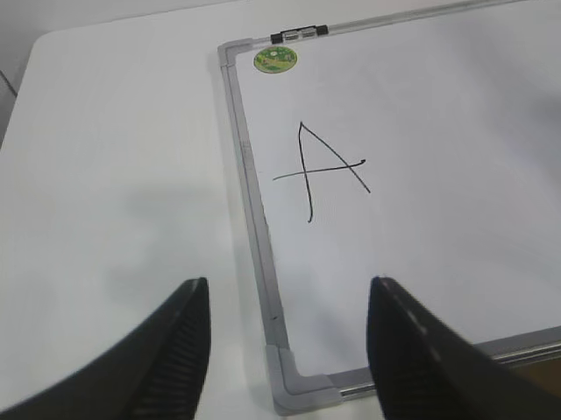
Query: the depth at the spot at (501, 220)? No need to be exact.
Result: 0.44 metres.
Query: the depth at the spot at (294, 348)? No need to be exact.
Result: 0.38 metres.
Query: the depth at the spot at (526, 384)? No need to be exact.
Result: 0.07 metres.
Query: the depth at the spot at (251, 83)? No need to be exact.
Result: 0.59 metres.
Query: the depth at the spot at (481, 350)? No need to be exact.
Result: 0.37 metres.
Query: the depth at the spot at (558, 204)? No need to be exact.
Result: 0.45 metres.
